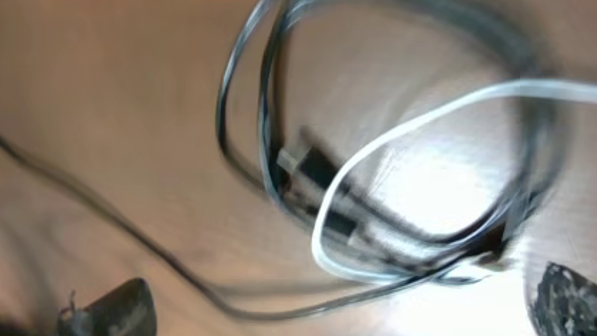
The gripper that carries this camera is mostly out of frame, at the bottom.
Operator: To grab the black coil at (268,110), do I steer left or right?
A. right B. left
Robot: B
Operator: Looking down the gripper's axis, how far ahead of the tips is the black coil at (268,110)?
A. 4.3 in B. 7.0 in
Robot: B
